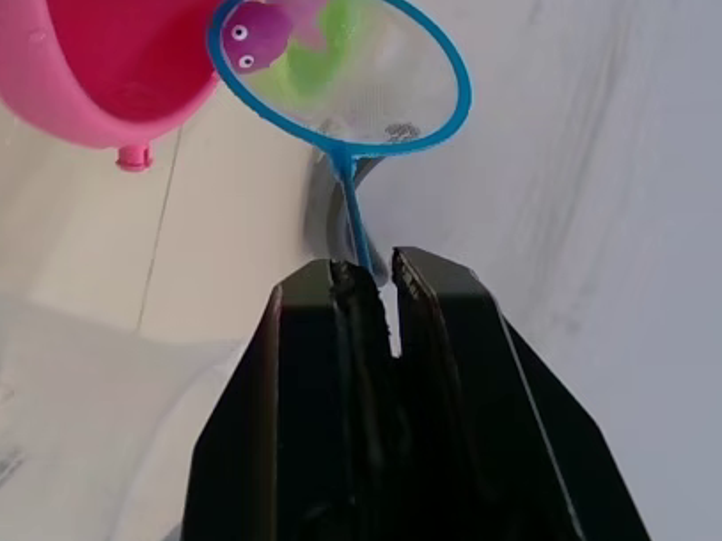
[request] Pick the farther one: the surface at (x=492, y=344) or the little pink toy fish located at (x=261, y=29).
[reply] In this photo, of the surface at (x=492, y=344) and the little pink toy fish located at (x=261, y=29), the more distant one is the little pink toy fish located at (x=261, y=29).
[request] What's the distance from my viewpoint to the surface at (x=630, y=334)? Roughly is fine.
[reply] The photo places the surface at (x=630, y=334) at a depth of 68 centimeters.
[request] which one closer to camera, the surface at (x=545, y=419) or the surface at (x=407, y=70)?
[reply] Depth-wise, of the surface at (x=545, y=419) and the surface at (x=407, y=70), the nearer is the surface at (x=545, y=419).
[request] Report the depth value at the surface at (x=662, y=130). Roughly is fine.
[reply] From the viewpoint of this photo, the surface at (x=662, y=130) is 64 centimeters away.
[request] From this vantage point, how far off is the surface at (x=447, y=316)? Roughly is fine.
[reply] Relative to the camera, the surface at (x=447, y=316) sits at a depth of 7 centimeters.
